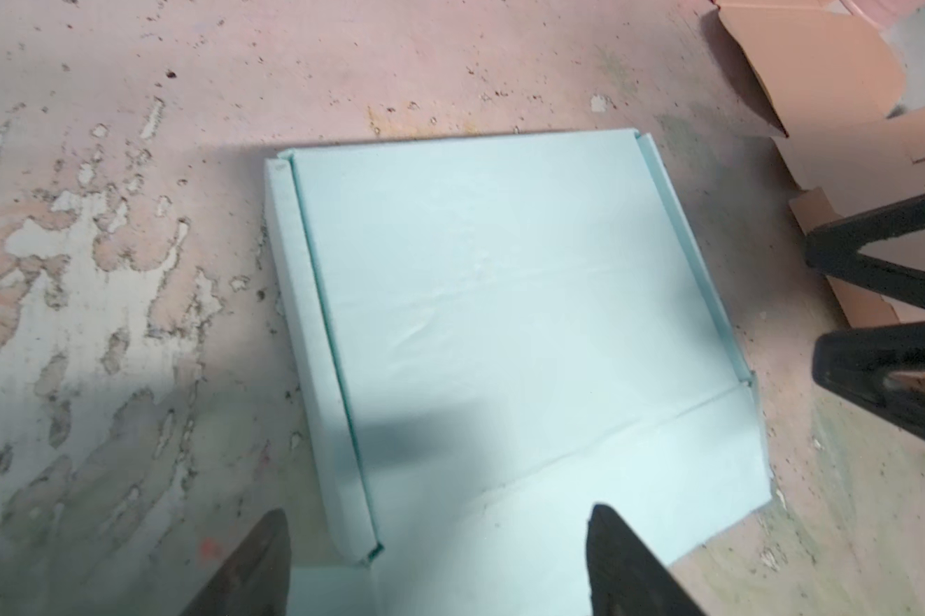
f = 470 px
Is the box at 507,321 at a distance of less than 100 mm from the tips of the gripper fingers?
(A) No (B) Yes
(B)

